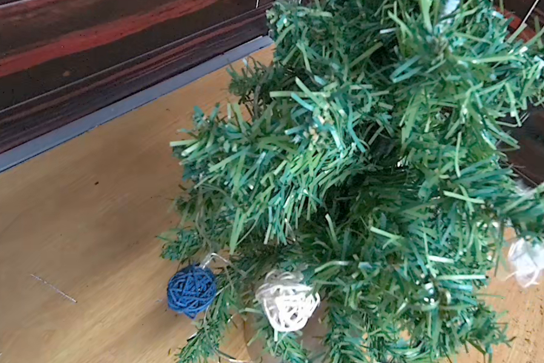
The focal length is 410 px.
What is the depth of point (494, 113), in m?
0.18
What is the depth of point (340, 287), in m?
0.20
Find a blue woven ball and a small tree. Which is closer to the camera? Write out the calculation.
Blue woven ball: pixel (192, 284), depth: about 25.7 cm
Small tree: pixel (350, 178), depth: about 20.1 cm
Comparison: 20.1 < 25.7
Closer: small tree
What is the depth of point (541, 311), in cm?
50.9
